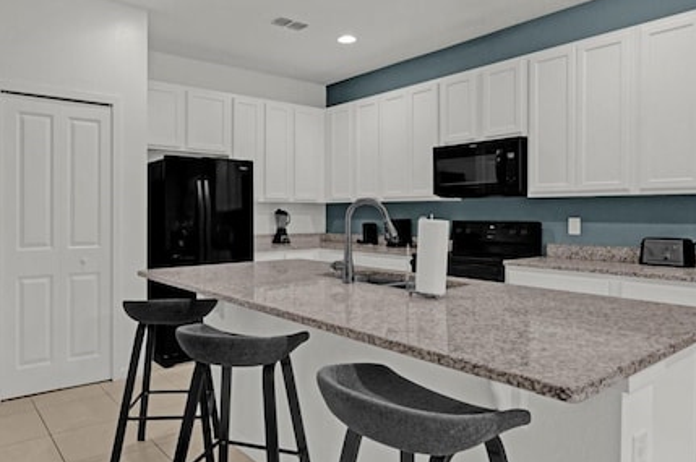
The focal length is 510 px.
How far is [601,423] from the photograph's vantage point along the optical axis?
4.14 feet

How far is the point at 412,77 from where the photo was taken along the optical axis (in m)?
5.00

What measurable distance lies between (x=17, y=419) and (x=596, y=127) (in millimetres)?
3952

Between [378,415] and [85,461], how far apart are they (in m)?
1.98

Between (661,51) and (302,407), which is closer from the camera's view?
(302,407)

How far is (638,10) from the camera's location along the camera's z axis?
11.6 ft

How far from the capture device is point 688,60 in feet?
10.2

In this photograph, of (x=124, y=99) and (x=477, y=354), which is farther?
(x=124, y=99)

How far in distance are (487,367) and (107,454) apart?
7.05 feet

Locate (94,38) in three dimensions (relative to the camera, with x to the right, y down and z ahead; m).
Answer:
(-1.75, -1.33, 3.32)

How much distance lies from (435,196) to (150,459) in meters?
3.01

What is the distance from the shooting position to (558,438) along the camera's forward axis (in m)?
1.35

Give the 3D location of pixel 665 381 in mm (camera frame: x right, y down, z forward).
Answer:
(861, 412, 1551)

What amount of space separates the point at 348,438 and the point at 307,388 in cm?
77

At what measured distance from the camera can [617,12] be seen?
3.62 metres

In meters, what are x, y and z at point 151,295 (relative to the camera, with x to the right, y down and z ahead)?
(-1.51, 0.50, 3.81)

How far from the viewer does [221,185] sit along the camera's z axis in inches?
161

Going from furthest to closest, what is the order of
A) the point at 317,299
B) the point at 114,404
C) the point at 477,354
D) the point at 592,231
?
the point at 592,231 → the point at 114,404 → the point at 317,299 → the point at 477,354

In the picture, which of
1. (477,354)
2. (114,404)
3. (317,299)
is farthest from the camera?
(114,404)

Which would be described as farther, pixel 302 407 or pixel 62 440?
pixel 62 440

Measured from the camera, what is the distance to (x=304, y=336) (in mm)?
1713

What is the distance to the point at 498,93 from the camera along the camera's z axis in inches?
157

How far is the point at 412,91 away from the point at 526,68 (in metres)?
1.07
